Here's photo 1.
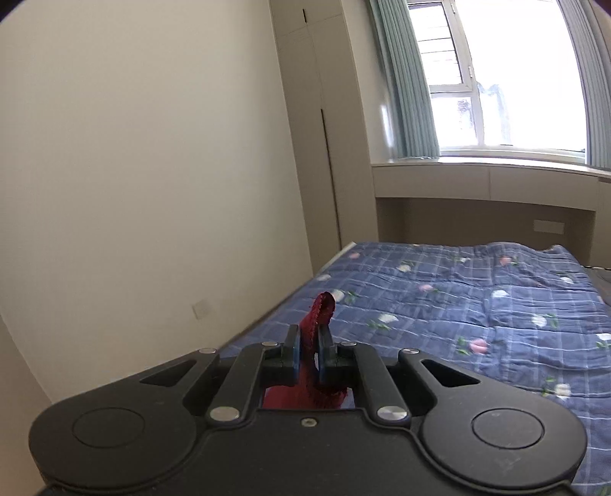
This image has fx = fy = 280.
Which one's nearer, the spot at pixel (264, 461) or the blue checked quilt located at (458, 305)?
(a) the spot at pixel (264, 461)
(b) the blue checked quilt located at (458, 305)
a
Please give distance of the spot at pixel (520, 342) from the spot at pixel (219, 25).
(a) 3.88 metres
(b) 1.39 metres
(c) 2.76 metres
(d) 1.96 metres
d
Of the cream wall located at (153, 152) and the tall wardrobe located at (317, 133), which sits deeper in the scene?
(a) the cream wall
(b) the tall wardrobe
b
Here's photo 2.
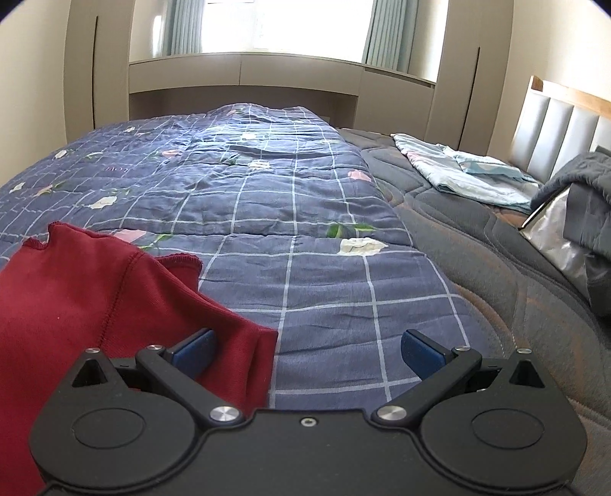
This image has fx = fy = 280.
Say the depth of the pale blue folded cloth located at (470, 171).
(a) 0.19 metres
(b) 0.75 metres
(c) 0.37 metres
b
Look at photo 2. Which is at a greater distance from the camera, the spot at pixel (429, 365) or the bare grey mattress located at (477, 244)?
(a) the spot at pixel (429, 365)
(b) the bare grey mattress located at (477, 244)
b
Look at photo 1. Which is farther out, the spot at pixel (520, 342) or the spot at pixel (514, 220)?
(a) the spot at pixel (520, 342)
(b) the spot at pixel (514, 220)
b
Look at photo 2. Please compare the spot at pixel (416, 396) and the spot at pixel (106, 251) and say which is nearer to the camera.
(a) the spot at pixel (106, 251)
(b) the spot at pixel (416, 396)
b
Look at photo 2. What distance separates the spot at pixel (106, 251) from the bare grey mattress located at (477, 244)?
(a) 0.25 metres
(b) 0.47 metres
b
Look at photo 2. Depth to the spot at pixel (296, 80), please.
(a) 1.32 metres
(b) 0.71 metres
a
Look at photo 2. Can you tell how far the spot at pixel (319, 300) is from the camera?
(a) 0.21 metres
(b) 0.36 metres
a
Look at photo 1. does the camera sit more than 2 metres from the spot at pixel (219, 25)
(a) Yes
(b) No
b
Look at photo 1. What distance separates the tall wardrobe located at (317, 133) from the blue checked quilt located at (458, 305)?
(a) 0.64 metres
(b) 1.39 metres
b
